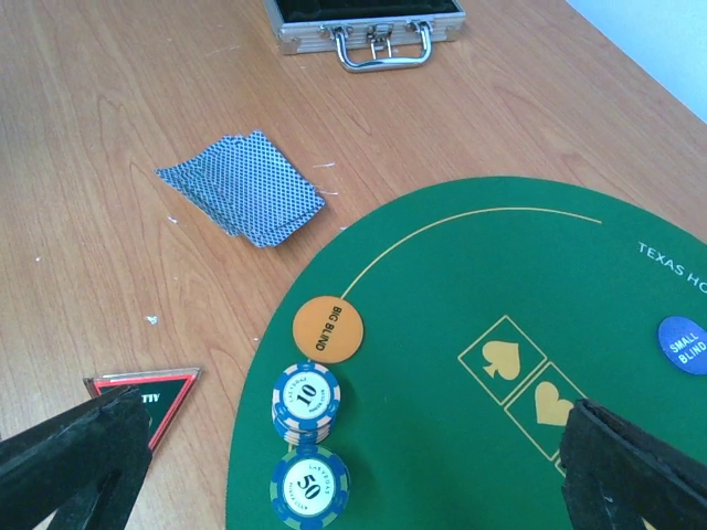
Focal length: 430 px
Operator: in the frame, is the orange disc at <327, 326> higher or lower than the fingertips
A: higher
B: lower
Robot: A
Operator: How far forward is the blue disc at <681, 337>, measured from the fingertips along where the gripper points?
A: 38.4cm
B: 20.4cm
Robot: B
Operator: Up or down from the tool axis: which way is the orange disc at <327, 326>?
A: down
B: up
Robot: A
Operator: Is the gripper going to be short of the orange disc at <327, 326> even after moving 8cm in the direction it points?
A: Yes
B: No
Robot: A
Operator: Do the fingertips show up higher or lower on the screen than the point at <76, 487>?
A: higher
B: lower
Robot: A
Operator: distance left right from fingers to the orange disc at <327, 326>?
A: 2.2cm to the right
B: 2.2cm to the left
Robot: B
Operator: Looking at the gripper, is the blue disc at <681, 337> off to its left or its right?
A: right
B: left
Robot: A
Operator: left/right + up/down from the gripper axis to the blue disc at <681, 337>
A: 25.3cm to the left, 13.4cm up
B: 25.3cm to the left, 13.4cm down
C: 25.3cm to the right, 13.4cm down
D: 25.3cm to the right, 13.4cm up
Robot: C
